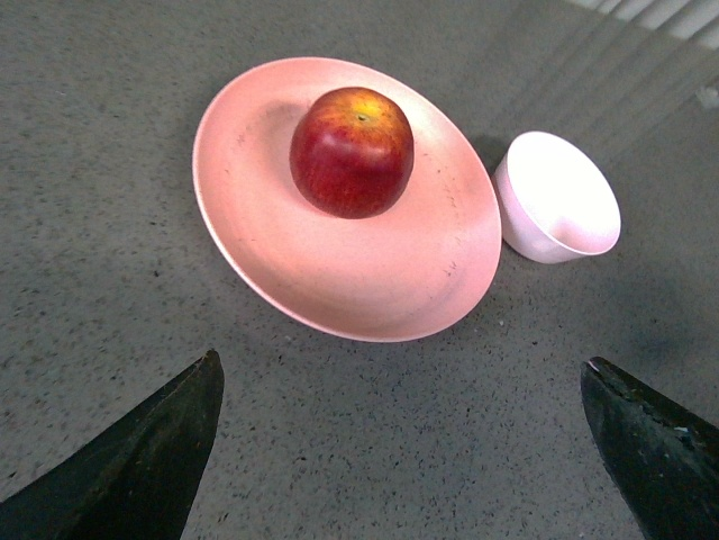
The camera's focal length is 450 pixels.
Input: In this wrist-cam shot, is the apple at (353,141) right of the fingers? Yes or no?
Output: no
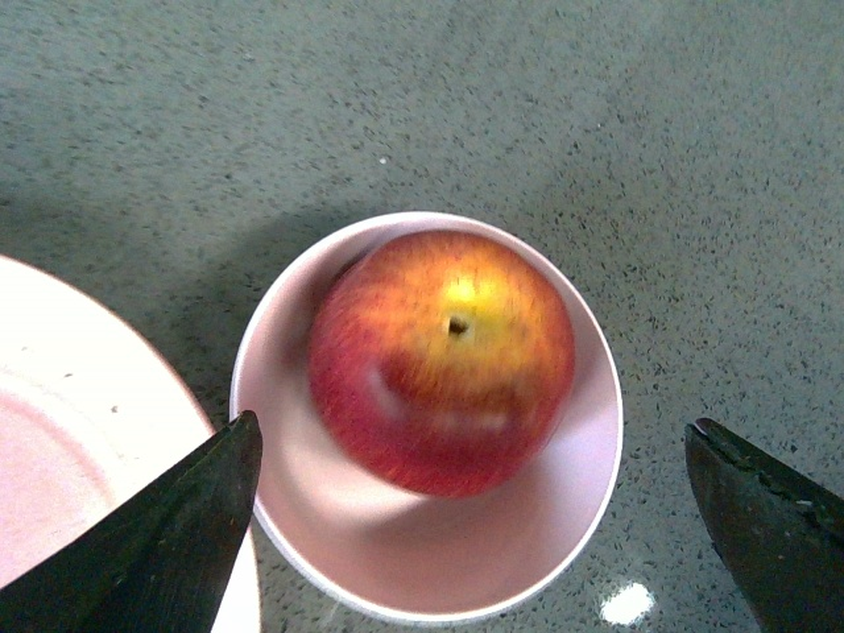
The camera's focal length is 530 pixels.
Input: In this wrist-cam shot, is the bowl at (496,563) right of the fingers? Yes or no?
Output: yes
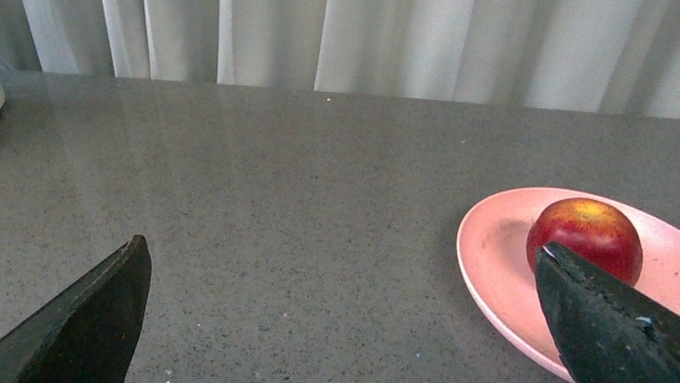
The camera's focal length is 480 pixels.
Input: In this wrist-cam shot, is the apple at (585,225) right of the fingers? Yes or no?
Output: yes
